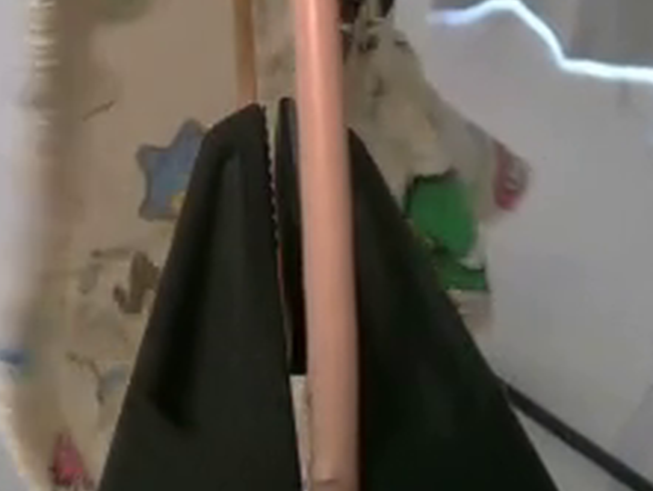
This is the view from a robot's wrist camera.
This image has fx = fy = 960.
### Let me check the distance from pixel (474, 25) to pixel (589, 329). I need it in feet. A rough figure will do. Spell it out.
Two feet.

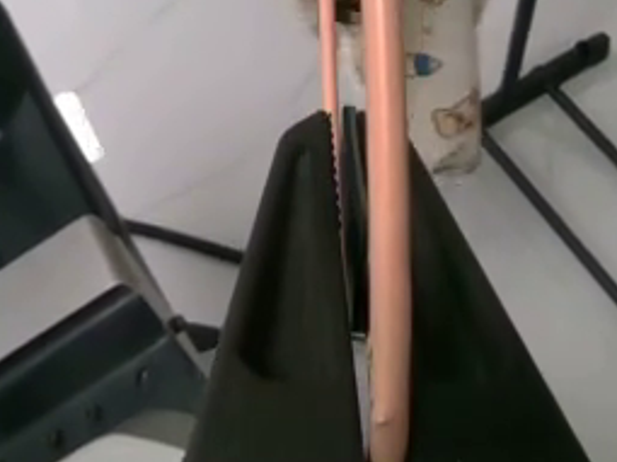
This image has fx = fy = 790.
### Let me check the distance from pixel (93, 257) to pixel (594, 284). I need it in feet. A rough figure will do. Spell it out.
Three feet.

